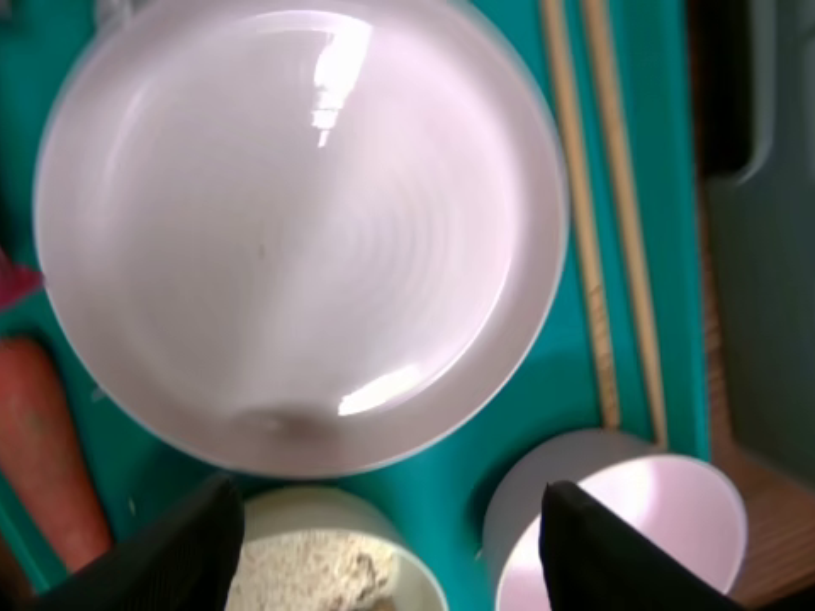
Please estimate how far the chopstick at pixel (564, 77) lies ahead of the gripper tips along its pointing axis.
163 mm in the pointing direction.
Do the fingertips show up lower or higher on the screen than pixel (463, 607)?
The fingertips are higher in the picture.
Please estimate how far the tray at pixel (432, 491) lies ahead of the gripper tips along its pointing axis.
127 mm in the pointing direction.
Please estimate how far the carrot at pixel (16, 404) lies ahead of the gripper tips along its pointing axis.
82 mm in the pointing direction.
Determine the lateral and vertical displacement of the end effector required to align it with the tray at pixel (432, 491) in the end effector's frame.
Aligning the claw with the tray at pixel (432, 491) in the gripper frame takes 18 mm to the right and 122 mm down.
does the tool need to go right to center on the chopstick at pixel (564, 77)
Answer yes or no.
yes
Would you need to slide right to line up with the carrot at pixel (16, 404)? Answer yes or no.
no
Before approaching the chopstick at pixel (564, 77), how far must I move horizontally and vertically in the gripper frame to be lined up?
You'd move 67 mm to the right and 59 mm up.
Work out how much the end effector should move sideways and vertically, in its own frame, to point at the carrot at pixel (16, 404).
To line the gripper up with the carrot at pixel (16, 404) in its own frame, it should move 129 mm to the left and 40 mm down.
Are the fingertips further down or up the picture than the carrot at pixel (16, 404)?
The fingertips are further down in the picture.
